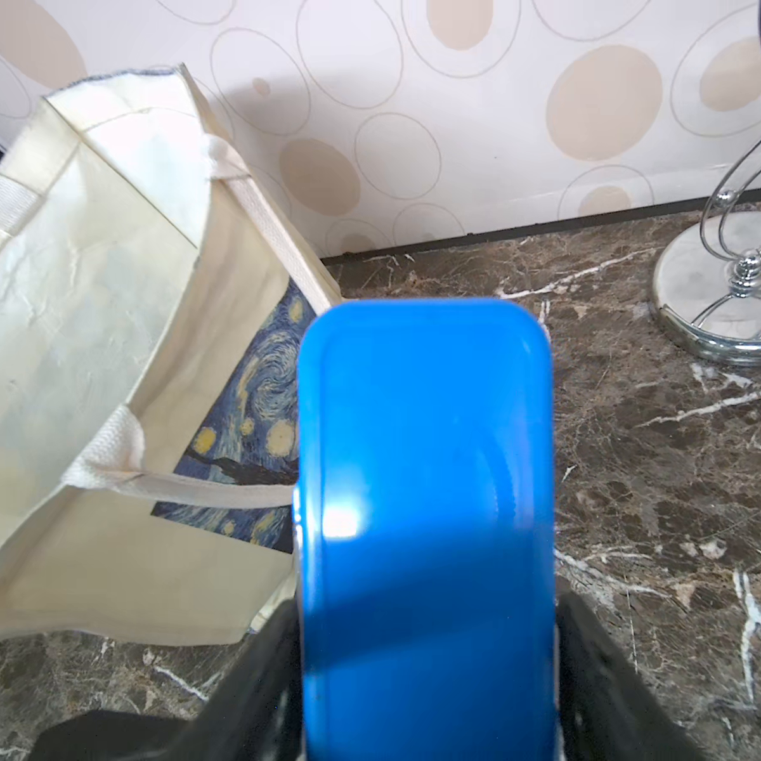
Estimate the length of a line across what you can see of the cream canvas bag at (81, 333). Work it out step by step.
True size ~ 36.4 cm
Edge pixels: (81, 82), (81, 629)
Apparent size = 629 - 82 = 547 px
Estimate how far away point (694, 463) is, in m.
0.33
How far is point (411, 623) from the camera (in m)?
0.08
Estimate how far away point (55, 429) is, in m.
0.35
